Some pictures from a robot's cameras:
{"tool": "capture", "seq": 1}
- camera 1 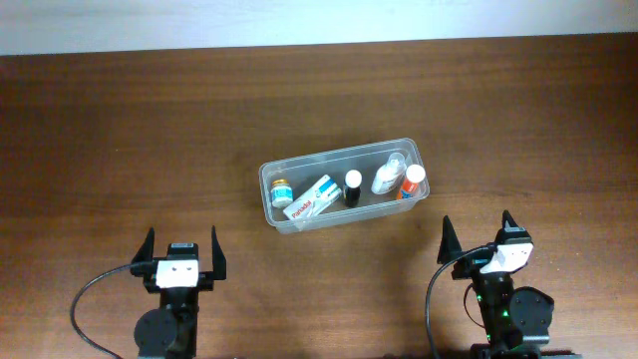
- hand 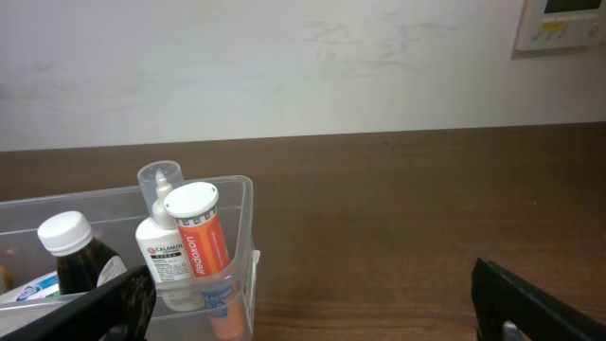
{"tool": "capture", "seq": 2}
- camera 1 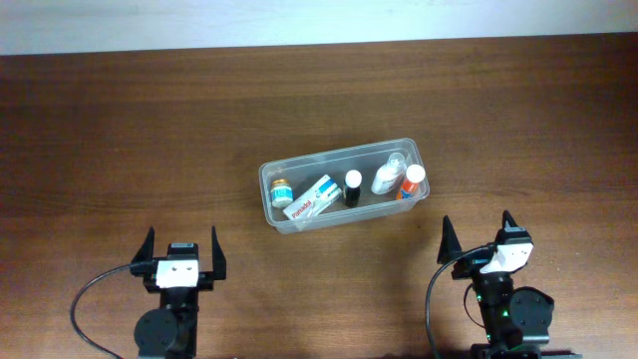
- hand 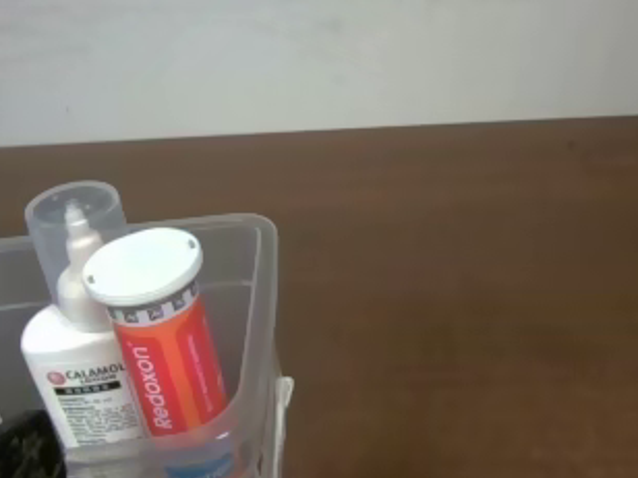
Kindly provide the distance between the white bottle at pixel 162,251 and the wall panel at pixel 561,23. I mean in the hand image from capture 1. Approximately 26.6 in.
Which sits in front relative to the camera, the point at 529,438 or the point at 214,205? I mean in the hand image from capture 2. The point at 529,438 is nearer the lens.
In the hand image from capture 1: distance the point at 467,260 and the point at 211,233 10.4 in or so.
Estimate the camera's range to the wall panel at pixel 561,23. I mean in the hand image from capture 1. Looks like 19.9 in.
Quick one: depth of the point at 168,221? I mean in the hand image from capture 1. Looks like 9.0 in.
